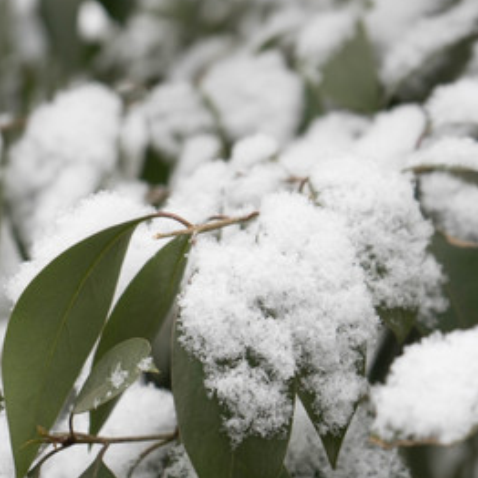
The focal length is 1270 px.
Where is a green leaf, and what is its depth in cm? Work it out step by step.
Location: (57, 334)
Edges: (15, 477), (112, 227)
Span in pixels = sqrt((112 - 15)^2 + (477 - 227)^2) = 268 px
Physical span ≈ 7.8 cm
Depth = focal length * physical span / span in pixels = 1270 * 7.8 / 268 = 37.0 cm
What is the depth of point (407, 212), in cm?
40.2
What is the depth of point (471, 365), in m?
0.33
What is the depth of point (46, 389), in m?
0.37
